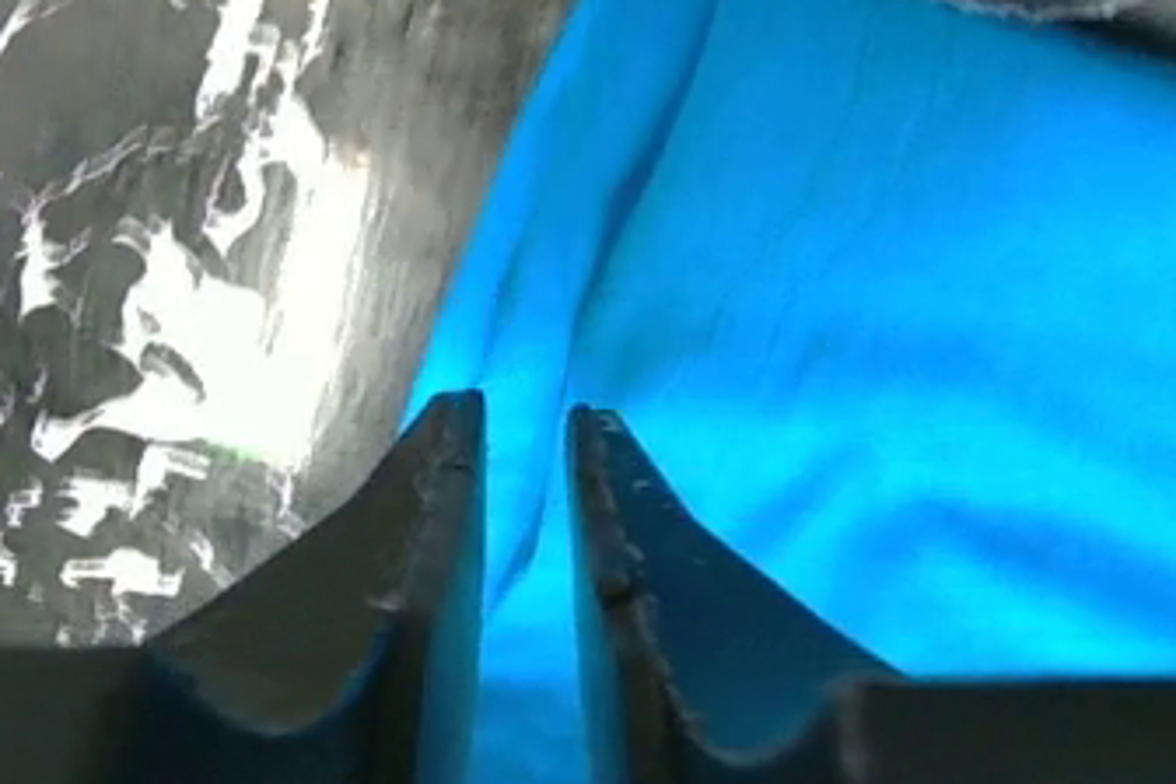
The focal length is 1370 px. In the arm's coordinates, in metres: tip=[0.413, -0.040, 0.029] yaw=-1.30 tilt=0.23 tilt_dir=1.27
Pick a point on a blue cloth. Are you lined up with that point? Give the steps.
Blue cloth: pixel (1065, 355)
Spot straight below the gripper: (542, 375)
Gap right in the picture ~ 0.054 m
Gap up in the picture ~ 0.015 m
Picture right, in the arm's axes = (cos(yaw), sin(yaw)) = (cos(-1.30), sin(-1.30)) = (0.267, -0.964)
Picture up, in the arm's axes = (-sin(yaw), cos(yaw)) = (0.964, 0.267)
Move = gap right * picture right + gap up * picture up = 0.054 * (0.267, -0.964) + 0.015 * (0.964, 0.267) = (0.029, -0.048) m
Target = tip + move = (0.413, -0.040) + (0.029, -0.048) = (0.442, -0.088) m
Length of the move = sqrt(0.029**2 + (-0.048)**2) = 0.056 m
Lined up (within 0.02 m)? 0.056 >= 0.02, so no
